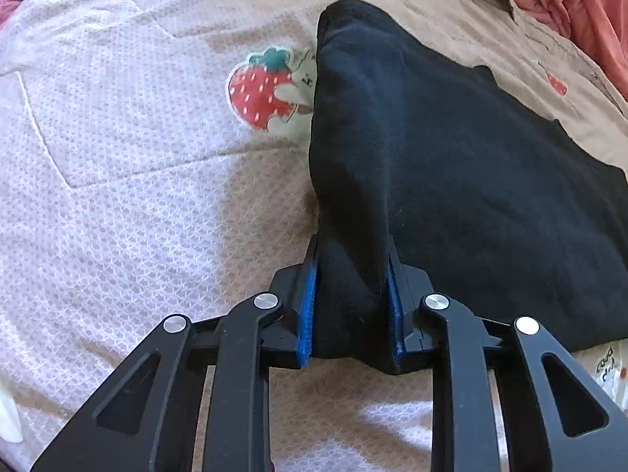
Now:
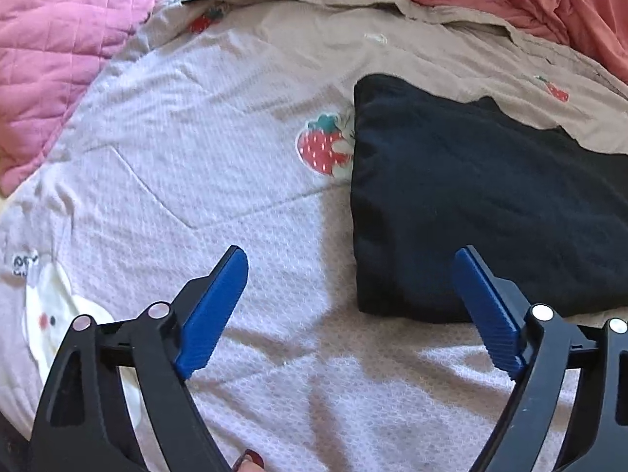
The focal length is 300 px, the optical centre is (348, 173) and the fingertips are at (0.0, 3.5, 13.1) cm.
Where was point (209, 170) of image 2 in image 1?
[109, 107]
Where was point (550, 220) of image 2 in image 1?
[547, 234]
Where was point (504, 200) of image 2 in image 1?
[497, 201]
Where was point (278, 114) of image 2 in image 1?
[214, 42]
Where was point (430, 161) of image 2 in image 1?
[410, 128]
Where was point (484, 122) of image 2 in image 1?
[480, 92]
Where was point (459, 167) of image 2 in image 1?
[447, 147]
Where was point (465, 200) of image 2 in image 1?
[450, 192]
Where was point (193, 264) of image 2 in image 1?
[63, 239]
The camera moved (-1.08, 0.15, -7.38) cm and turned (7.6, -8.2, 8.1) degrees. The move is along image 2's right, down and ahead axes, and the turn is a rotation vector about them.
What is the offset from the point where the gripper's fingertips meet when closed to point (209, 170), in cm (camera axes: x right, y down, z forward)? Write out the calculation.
In image 1: (109, 107)
Lens distortion: too large to triangulate
Depth ≈ 23.3 cm
Right of the camera ≈ -11.7 cm
Down from the camera ≈ -0.3 cm
Offset = (right, down, depth) - fingertips = (-11.7, -0.3, 23.3) - (0.0, 3.5, 13.1) = (-11.7, -3.8, 10.2) cm
Is that point where the fingertips would close? no
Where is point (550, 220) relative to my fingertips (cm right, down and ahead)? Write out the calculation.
In image 1: (547, 234)
Lens distortion: significant, but it mostly cancels in the depth
Corrected for the turn = (547, 234) rotated by (-7.6, 8.2, -8.1) degrees = (635, 250)
Parallax in x = 635 - 550 = 85 px
Pixels from centre = 635 - 348 = 287 px
Depth = (focal length · move right - pixels from centre · move ahead) / parallax = (300 · (-1.08) - 287 · (-7.38)) / 85 = (-324 - (-2118.06)) / 85 = 1794.06 / 85 = 21.1 cm
Right of the camera ≈ 17.1 cm
Down from the camera ≈ 4.0 cm
Offset = (right, down, depth) - fingertips = (17.1, 4.0, 21.1) - (0.0, 3.5, 13.1) = (17.1, 0.5, 8.0) cm
Is that point where the fingertips would close? no
